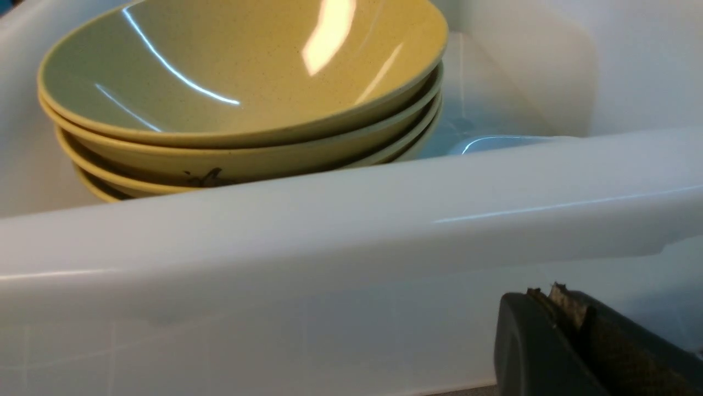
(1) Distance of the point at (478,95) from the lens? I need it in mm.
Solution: 477 millimeters
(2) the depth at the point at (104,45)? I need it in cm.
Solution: 32.3 centimeters
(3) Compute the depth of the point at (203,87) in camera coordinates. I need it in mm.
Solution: 370 millimeters
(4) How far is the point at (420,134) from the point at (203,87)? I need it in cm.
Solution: 19.2 centimeters
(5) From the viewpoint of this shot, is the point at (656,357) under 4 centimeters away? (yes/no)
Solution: no
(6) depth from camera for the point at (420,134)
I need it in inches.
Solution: 10.1 inches
